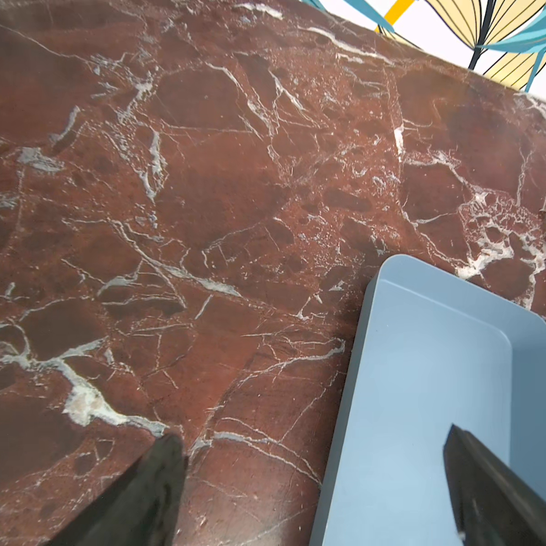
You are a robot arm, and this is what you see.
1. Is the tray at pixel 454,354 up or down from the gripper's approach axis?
down
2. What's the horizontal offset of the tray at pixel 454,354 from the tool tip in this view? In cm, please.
right by 13.2
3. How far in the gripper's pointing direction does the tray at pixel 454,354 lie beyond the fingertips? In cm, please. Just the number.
16.4
